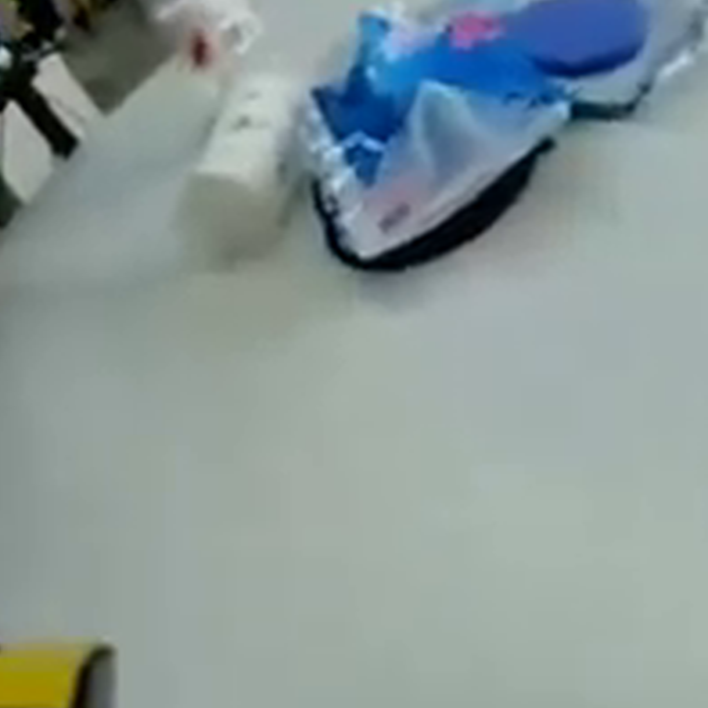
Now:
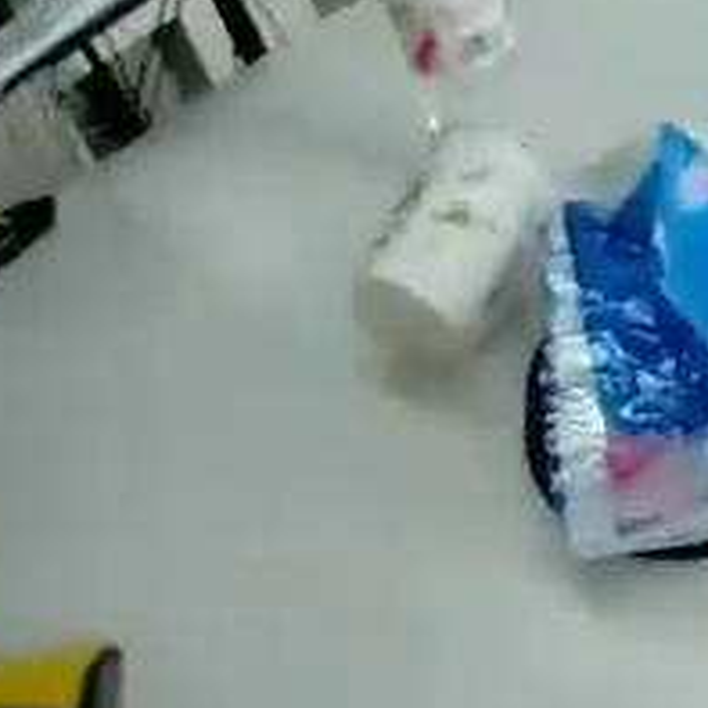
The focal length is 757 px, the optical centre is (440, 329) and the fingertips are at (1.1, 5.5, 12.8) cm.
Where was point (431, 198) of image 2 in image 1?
[223, 119]
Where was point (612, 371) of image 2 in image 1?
[361, 159]
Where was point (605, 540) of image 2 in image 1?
[377, 241]
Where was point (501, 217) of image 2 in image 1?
[272, 117]
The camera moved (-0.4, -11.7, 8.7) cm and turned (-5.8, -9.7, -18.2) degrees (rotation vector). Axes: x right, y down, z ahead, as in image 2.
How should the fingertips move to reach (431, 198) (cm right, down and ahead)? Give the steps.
In image 1: (223, 119)
Lens distortion: too large to triangulate
Estimated depth ≈ 28.0 cm
Right of the camera = (x − centre x) × depth ÷ focal length = (431 − 440) × 28.0 ÷ 757 = -0.3 cm
Down from the camera = (y − centre y) × depth ÷ focal length = (198 − 329) × 28.0 ÷ 757 = -4.8 cm
From the fingertips = (right, down, depth) − fingertips = (-0.3, -4.8, 28.0) − (1.1, 5.5, 12.8) = (-1.4, -10.3, 15.2) cm
Between the fingers? no
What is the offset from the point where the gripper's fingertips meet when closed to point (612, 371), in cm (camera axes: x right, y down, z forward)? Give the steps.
In image 1: (361, 159)
Lens distortion: small
Corrected for the turn = (361, 159) rotated by (5.8, 9.7, 18.2) degrees = (558, 81)
Disparity in y = 81 − 371 = -290 px
Pixels from centre = 81 − 329 = -248 px
Depth = (focal length × move down − pixels from centre × move ahead) ÷ disparity = (757 × (-11.7) − (-248) × 8.7) ÷ (-290) = (-8856.9 − (-2157.6)) ÷ (-290) = -6699.3 ÷ (-290) = 23.1 cm
Right of the camera ≈ 5.4 cm
Down from the camera ≈ 1.3 cm
From the fingertips = (right, down, depth) − fingertips = (5.4, 1.3, 23.1) − (1.1, 5.5, 12.8) = (4.3, -4.2, 10.3) cm
Between the fingers? no
